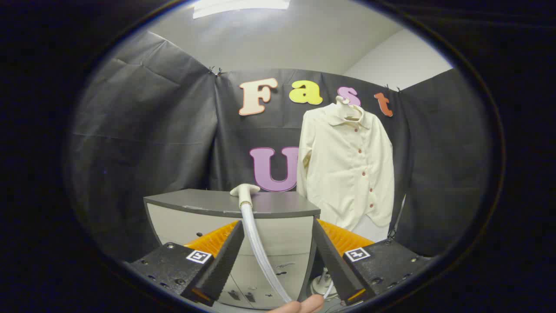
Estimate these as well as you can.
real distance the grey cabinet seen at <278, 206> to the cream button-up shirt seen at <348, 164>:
31 centimetres
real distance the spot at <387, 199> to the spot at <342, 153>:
32 centimetres
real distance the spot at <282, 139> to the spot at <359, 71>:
223 centimetres
